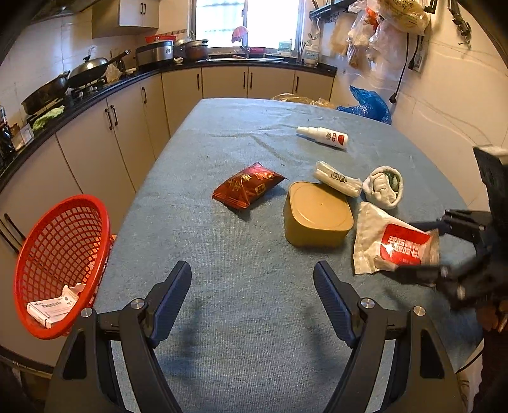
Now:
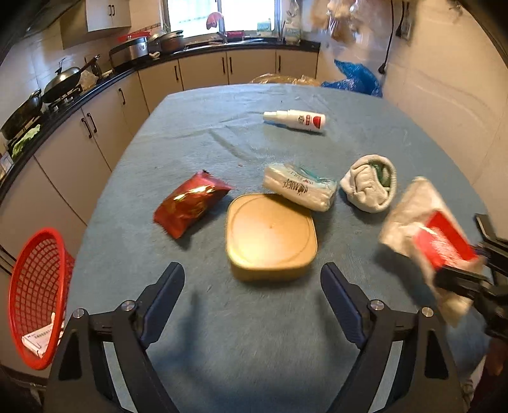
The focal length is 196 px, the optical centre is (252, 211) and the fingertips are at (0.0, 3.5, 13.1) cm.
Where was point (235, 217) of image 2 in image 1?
[295, 195]
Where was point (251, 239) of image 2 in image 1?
[309, 210]
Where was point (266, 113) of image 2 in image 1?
[299, 128]
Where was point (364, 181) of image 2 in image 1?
[380, 184]
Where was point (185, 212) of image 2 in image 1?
[250, 189]
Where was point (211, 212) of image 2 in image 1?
[266, 195]
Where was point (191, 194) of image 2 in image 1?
[257, 176]
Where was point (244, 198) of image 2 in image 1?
[299, 183]
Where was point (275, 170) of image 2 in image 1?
[324, 165]
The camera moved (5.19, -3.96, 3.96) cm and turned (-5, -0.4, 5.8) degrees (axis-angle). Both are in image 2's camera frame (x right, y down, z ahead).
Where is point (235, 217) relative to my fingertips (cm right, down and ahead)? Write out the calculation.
Same point in image 1: (295, 195)
Lens distortion: small
Corrected for the turn = (295, 195) rotated by (5, 0.4, -5.8) degrees = (294, 173)
Disparity in x = 294 - 235 = 59 px
Pixels from centre = 294 - 252 = 42 px
Depth = (focal length * move right - pixels from centre * move ahead) / disparity = (196 * 5.19 - 42 * 3.96) / 59 = (1017.24 - 166.32) / 59 = 850.92 / 59 = 14.4 cm
Right of the camera = (x - centre x) * depth / focal length = (235 - 252) * 14.4 / 196 = -1.2 cm
Down from the camera = (y - centre y) * depth / focal length = (217 - 211) * 14.4 / 196 = 0.4 cm
Offset = (right, down, depth) - fingertips = (-1.2, 0.4, 14.4) - (0.0, 3.5, 13.1) = (-1.2, -3.1, 1.3) cm
Between the fingers? no
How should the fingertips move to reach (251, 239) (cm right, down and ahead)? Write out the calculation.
Same point in image 1: (309, 210)
Lens distortion: small
Corrected for the turn = (309, 210) rotated by (5, 0.4, -5.8) degrees = (310, 187)
Disparity in x = 310 - 251 = 59 px
Pixels from centre = 310 - 252 = 58 px
Depth = (focal length * move right - pixels from centre * move ahead) / disparity = (196 * 5.19 - 58 * 3.96) / 59 = (1017.24 - 229.68) / 59 = 787.56 / 59 = 13.3 cm
Right of the camera = (x - centre x) * depth / focal length = (251 - 252) * 13.3 / 196 = -0.1 cm
Down from the camera = (y - centre y) * depth / focal length = (239 - 211) * 13.3 / 196 = 1.9 cm
Offset = (right, down, depth) - fingertips = (-0.1, 1.9, 13.3) - (0.0, 3.5, 13.1) = (-0.1, -1.6, 0.2) cm
Between the fingers? maybe
